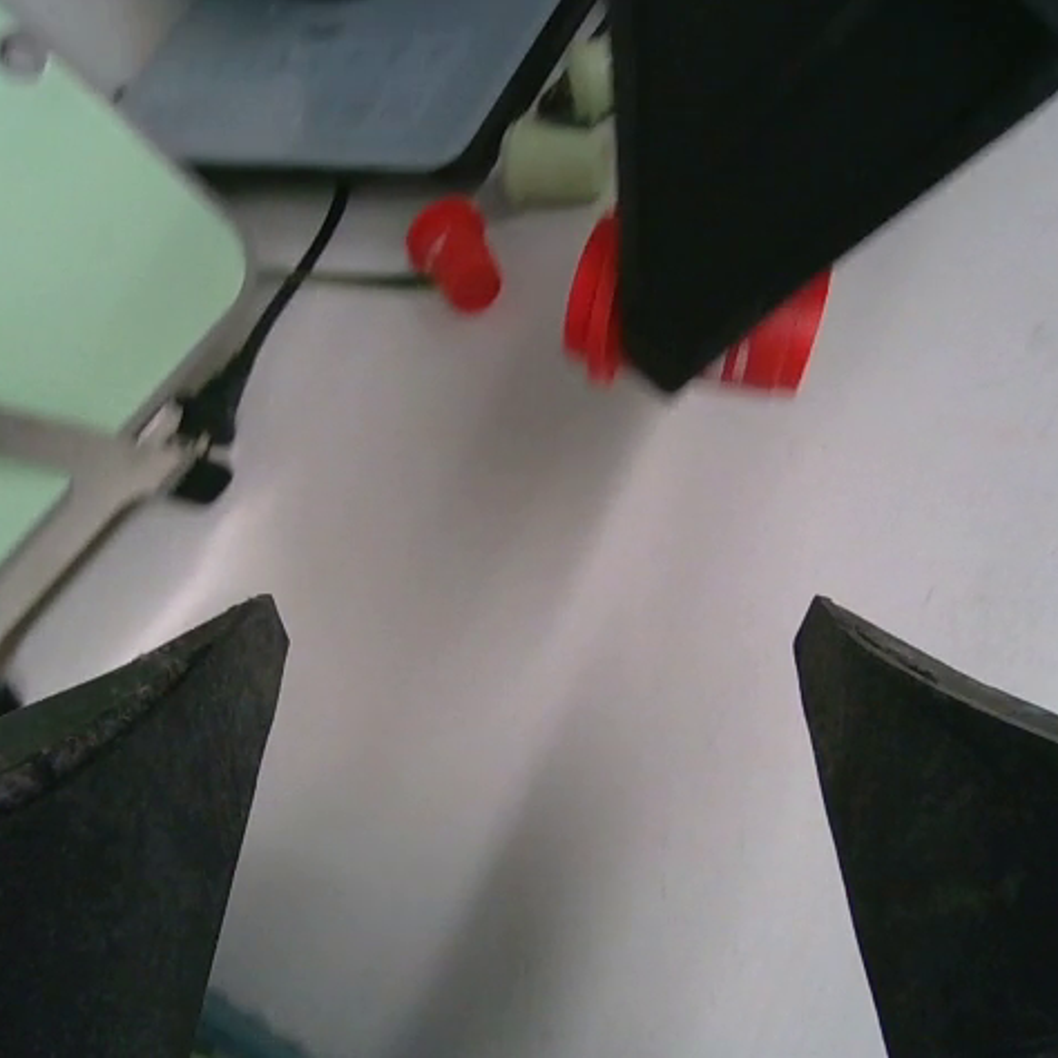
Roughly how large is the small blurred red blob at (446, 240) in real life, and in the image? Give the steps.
Actual size ~ 5.1 cm
Opposite edges: (434, 200), (470, 313)
Apparent size = sqrt((470 - 434)**2 + (313 - 200)**2) = 119 px
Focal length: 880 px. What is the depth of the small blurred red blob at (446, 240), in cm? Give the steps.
Depth = focal length * actual size / apparent size = 880 * 5.1 / 119 = 37.7 cm
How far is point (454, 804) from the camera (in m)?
0.276
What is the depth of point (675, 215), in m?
0.142
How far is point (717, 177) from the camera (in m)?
0.135
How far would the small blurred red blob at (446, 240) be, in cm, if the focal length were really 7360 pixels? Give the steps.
Depth = focal length * actual size / apparent size = 7360 * 5.1 / 119 = 315.4 cm
